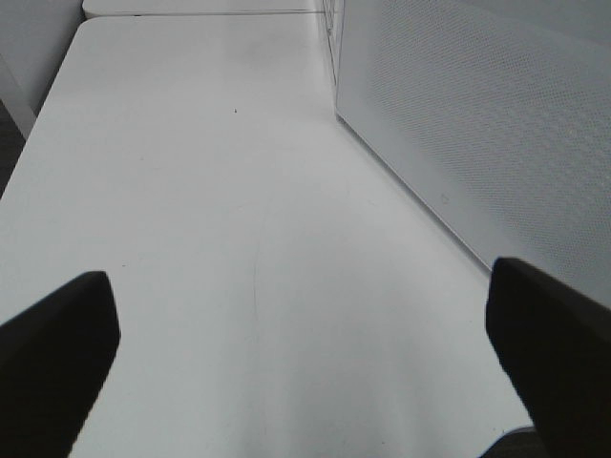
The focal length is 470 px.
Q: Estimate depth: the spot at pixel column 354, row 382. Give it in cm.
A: 35.3 cm
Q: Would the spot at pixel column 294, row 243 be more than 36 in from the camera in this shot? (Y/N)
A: N
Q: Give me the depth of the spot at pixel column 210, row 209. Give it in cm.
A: 45.8 cm
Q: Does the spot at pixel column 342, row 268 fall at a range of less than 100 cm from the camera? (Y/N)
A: Y
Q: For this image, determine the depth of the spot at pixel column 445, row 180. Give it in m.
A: 0.413 m
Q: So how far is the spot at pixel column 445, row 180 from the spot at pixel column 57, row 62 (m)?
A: 0.524 m
